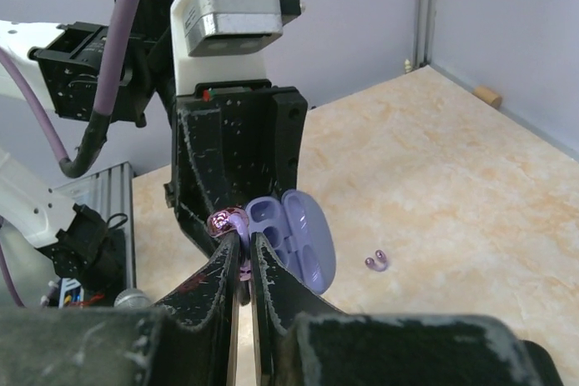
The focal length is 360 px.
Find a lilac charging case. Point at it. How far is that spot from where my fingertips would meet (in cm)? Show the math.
Where the fingertips would meet: at (246, 240), depth ≈ 14.9 cm
Lilac charging case: at (289, 221), depth ≈ 20.9 cm
Forward = object depth − fingertip depth = 20.9 − 14.9 = 6.0 cm
Right of the fingertips ≈ 2.3 cm
Down from the fingertips ≈ -0.3 cm
Straight-line distance = √(forward² + right² + down²) = √(6.0² + 2.3² + (-0.3)²) = 6.4 cm
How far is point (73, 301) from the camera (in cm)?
58.6
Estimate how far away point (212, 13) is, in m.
0.160
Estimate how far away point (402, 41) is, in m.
0.825
